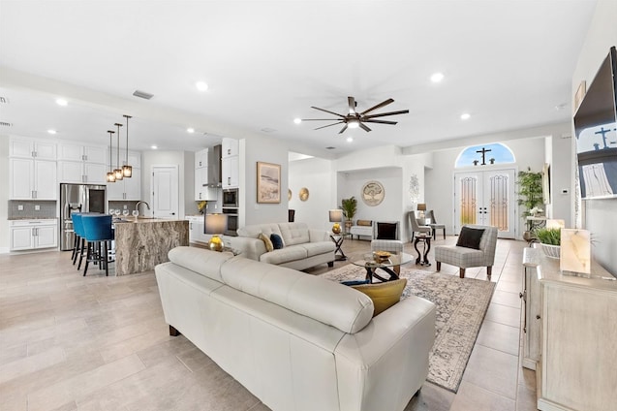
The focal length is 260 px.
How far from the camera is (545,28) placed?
95.5 inches

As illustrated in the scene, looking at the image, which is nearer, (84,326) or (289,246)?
(84,326)

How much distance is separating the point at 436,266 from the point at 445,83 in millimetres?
3093

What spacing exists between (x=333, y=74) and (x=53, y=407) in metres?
3.82

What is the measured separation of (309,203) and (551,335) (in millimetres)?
8278

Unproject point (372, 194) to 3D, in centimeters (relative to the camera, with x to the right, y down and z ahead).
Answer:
(212, -36, 864)

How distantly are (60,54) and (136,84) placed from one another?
801 mm

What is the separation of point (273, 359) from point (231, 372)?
54 centimetres

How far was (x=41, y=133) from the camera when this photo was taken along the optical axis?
6.00 m

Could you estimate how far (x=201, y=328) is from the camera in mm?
1912

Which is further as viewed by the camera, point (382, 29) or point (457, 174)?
point (457, 174)

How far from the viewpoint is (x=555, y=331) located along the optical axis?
1.47 meters

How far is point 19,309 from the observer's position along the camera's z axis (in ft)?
10.0

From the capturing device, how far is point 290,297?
4.46ft

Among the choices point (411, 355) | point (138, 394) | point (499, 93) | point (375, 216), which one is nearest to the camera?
point (411, 355)

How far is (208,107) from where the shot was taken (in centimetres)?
444

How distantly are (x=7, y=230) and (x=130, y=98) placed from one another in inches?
207

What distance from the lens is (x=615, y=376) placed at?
4.34ft

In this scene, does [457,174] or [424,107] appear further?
[457,174]

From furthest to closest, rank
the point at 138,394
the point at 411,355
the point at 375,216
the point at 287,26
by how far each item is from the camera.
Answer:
the point at 375,216
the point at 287,26
the point at 138,394
the point at 411,355

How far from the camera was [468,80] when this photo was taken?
137 inches

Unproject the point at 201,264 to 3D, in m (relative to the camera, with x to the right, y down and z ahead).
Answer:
(-0.82, 0.45, 2.02)

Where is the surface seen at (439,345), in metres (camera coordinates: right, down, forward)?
(1.15, 1.23, 2.30)
